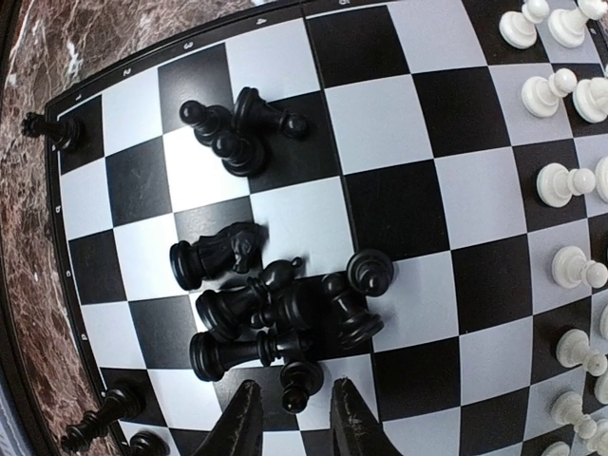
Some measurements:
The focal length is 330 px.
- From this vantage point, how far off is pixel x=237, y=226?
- 10.8 centimeters.
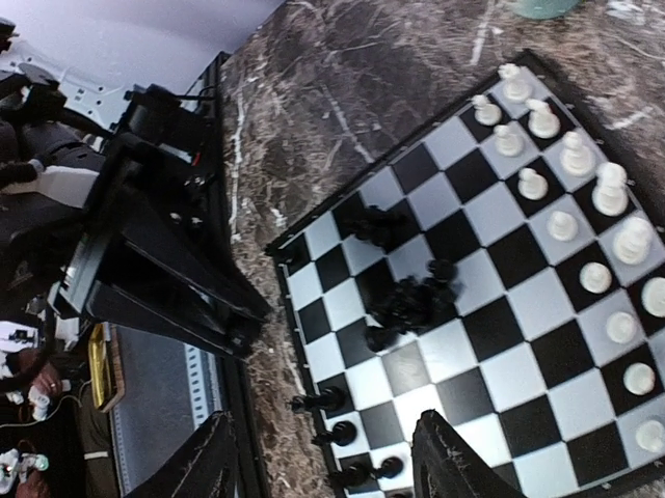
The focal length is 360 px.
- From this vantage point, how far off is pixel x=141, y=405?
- 50.9 centimeters.
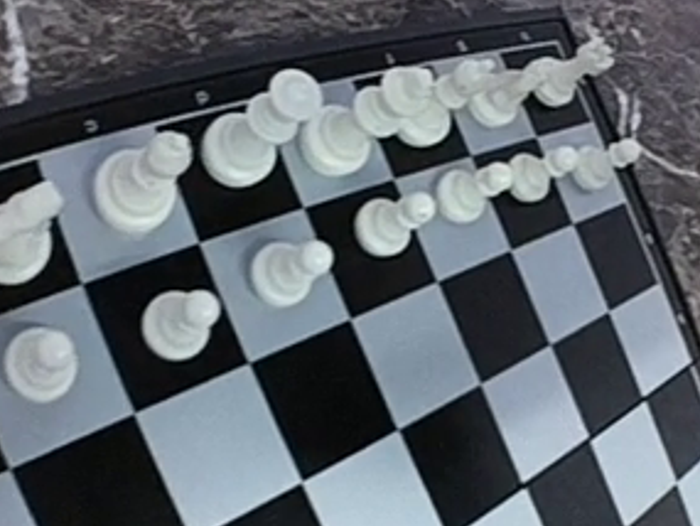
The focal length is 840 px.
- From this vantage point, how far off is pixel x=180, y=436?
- 18.9 centimeters.
